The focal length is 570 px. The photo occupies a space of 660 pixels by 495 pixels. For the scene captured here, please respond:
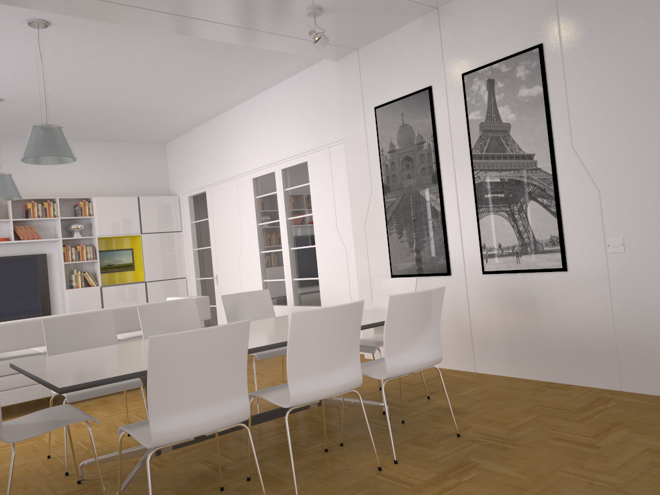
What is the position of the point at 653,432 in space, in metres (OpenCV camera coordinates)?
(1.84, 1.12, 3.25)

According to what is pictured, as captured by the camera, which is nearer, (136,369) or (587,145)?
(136,369)

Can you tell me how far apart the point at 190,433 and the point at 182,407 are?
119 mm

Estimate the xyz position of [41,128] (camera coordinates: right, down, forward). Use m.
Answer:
(-2.51, -0.93, 4.97)

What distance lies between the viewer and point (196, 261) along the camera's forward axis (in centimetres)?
996

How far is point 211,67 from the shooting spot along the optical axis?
6.72 metres

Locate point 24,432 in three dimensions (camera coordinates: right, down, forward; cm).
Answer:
(-151, 97, 282)

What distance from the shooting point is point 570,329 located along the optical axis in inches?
173

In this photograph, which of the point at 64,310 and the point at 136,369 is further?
the point at 64,310

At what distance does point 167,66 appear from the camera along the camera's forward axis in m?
6.56

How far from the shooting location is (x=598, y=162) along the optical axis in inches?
164

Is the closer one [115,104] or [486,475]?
[486,475]

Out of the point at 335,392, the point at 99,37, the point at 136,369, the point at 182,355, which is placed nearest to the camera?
the point at 182,355

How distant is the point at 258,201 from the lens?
825 cm

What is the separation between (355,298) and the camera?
662cm

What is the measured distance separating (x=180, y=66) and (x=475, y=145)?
3591 mm

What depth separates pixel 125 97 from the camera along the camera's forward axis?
7.57 meters

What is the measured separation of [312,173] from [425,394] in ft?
11.3

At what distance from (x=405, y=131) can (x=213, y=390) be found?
12.3 ft

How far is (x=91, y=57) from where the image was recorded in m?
6.05

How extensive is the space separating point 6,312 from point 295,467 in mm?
7143

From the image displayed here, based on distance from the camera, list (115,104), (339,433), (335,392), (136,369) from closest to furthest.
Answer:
(136,369), (335,392), (339,433), (115,104)

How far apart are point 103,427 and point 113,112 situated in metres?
5.13
